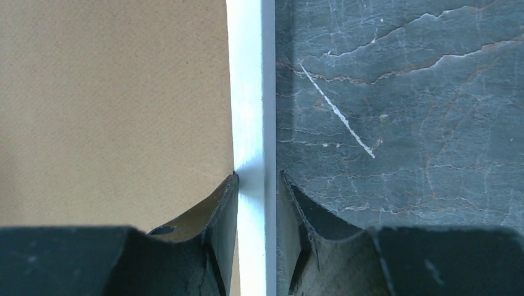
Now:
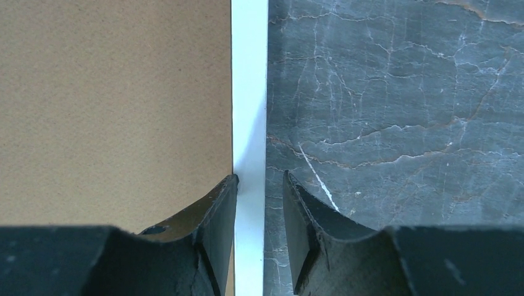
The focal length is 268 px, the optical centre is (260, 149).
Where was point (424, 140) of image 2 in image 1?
[480, 28]
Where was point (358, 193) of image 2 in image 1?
[383, 116]
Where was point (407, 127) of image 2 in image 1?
[446, 13]
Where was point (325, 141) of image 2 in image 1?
[330, 53]
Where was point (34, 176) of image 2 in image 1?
[80, 118]
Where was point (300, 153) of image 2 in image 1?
[301, 72]
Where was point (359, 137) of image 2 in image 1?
[374, 41]
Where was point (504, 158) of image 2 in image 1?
out of view
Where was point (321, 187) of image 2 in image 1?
[334, 112]
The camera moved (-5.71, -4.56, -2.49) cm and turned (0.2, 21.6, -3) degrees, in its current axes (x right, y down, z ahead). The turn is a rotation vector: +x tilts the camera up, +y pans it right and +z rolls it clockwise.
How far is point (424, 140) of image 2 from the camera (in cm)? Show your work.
Match in image 1: (480, 28)
Lens distortion: small
Corrected for the turn = (480, 28) rotated by (-0.2, -21.6, 3) degrees = (350, 59)
Shift in y = 59 - 140 = -81 px
Pixels from centre = 59 - 149 = -90 px
Depth = (focal length * move down - pixels from centre * move ahead) / shift = (268 * (-4.56) - (-90) * (-2.49)) / (-81) = (-1222.08 - 224.1) / (-81) = -1446.18 / (-81) = 17.9 cm
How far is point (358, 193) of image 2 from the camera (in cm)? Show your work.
Match in image 1: (383, 116)
Lens distortion: small
Corrected for the turn = (383, 116) rotated by (-0.2, -21.6, 3) degrees = (276, 123)
Shift in x = 276 - 358 = -82 px
Pixels from centre = 276 - 260 = 16 px
Depth = (focal length * move right - pixels from centre * move ahead) / shift = (268 * (-5.71) - 16 * (-2.49)) / (-82) = (-1530.28 - (-39.84)) / (-82) = -1490.44 / (-82) = 18.2 cm
